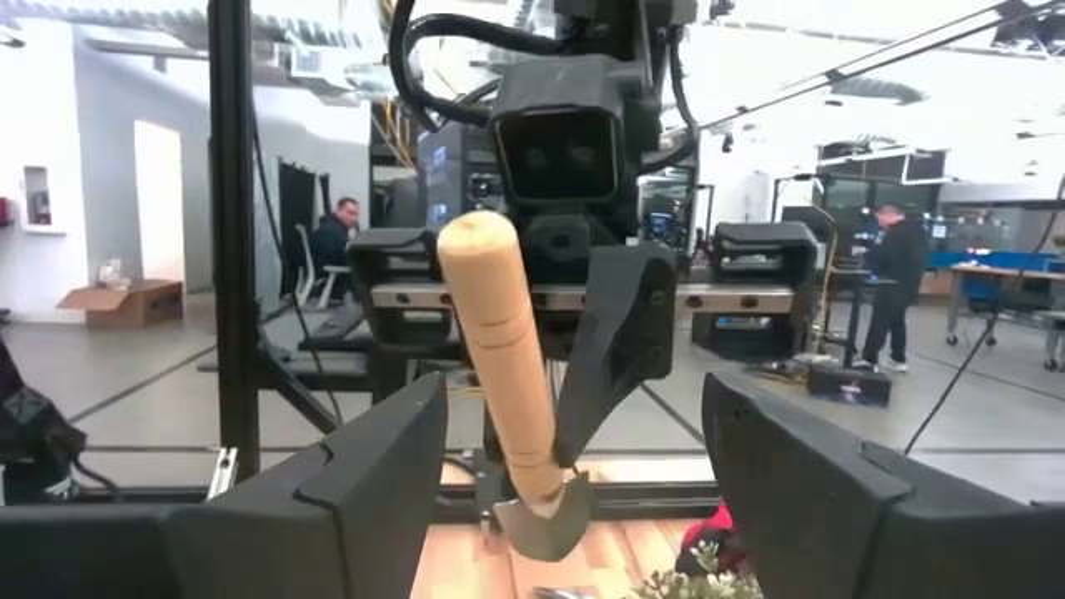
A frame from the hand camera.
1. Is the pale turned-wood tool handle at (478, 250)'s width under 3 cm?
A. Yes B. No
A.
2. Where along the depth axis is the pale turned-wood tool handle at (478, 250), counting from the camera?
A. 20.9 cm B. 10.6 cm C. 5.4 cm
B.
